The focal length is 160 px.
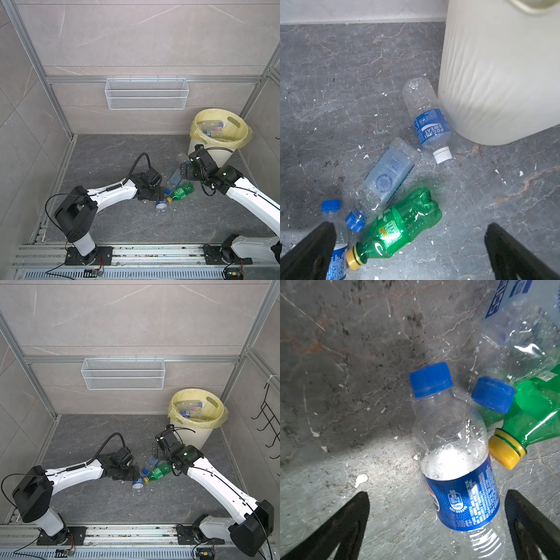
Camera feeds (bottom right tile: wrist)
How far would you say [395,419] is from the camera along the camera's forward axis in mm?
143

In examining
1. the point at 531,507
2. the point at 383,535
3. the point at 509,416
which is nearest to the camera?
the point at 531,507

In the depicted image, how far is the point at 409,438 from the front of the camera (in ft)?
0.489

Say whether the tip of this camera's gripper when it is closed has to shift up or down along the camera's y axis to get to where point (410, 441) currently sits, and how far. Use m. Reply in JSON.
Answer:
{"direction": "up", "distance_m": 0.028}

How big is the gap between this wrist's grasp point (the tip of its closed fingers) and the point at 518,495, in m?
0.046

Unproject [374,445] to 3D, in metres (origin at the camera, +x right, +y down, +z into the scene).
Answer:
(-0.039, 0.020, 0.144)

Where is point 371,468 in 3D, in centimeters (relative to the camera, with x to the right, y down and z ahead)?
(-4.2, 4.0, 14.8)

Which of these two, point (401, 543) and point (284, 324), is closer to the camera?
point (284, 324)

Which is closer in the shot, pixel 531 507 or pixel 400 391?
pixel 531 507

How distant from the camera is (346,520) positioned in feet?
0.266

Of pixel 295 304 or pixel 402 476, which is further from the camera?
pixel 402 476

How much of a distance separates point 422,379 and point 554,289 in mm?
103

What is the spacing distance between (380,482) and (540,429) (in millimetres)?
147

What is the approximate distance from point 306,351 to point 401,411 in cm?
7.8

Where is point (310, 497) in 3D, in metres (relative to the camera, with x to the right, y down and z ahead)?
(-0.088, 0.059, 0.142)

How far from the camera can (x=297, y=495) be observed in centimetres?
13.9

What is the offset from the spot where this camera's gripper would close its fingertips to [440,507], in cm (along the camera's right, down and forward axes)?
(0.5, 1.5, 2.4)

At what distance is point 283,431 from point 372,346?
8.7 cm

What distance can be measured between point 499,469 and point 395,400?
0.145m

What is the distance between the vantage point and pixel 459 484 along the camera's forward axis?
0.105 meters

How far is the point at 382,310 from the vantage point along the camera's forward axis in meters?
0.123

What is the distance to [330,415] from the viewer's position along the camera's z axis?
0.132 meters

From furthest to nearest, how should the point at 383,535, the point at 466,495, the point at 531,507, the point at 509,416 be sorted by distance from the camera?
the point at 383,535, the point at 509,416, the point at 466,495, the point at 531,507

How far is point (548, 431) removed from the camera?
121 mm

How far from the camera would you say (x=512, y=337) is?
0.098 meters

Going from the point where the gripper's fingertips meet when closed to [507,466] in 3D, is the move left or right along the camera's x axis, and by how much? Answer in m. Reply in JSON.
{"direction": "right", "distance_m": 0.065}

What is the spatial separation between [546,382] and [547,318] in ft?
0.153
